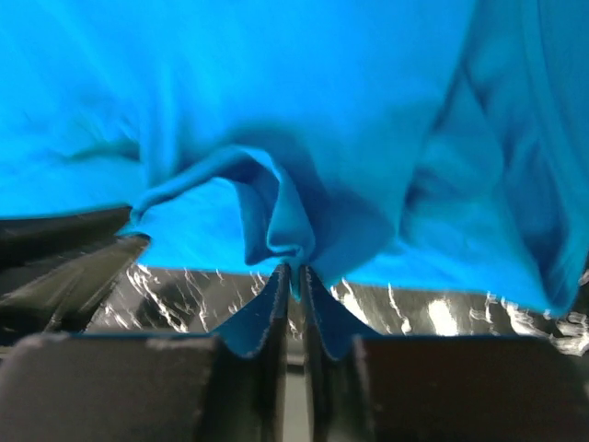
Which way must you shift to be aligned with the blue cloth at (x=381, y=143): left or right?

Right, I think.

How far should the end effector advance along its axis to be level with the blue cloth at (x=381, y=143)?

The blue cloth at (x=381, y=143): 3.9 cm.

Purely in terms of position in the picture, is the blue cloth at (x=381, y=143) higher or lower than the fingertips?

In the picture, the blue cloth at (x=381, y=143) appears higher than the fingertips.

